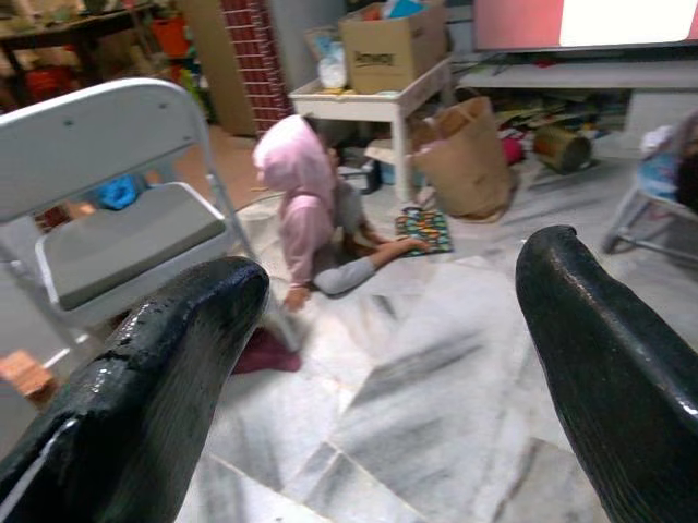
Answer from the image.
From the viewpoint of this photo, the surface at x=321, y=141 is 109.2 cm away.
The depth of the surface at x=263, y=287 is 10.2 cm.
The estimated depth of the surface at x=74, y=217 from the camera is 109.0 cm.
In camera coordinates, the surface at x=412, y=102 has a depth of 144.3 cm.
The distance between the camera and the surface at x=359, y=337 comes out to 110.9 cm.
